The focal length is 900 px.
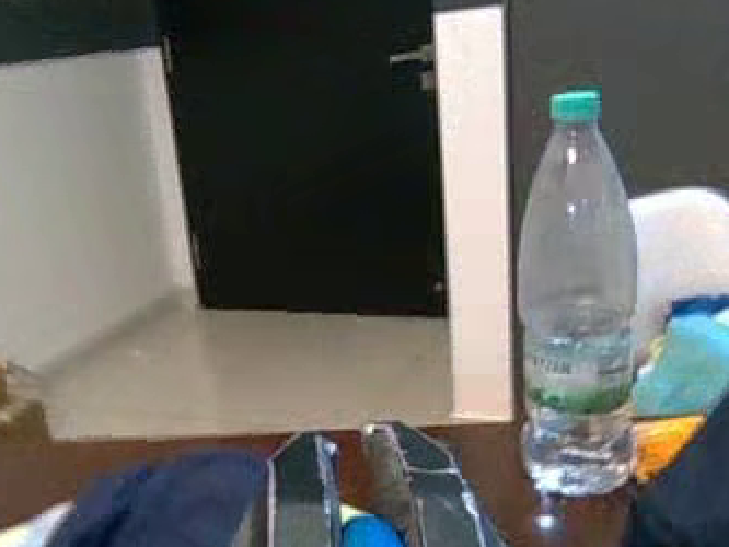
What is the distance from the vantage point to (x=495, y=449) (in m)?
0.68

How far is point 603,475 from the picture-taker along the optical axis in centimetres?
60.4

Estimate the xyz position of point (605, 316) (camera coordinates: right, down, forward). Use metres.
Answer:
(0.151, 0.028, 0.575)

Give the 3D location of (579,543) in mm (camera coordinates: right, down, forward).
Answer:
(136, 172, 566)

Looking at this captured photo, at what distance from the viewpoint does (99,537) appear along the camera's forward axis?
0.49m

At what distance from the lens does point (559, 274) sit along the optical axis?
586 millimetres

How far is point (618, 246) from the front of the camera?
0.56 metres

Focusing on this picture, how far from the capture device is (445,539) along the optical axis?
85 mm

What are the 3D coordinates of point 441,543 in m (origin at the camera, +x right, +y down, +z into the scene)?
(0.007, 0.026, 0.084)

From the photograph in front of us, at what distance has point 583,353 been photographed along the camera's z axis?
58.8cm

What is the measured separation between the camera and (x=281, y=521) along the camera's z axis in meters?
0.08

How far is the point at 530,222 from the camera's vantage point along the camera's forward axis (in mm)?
605
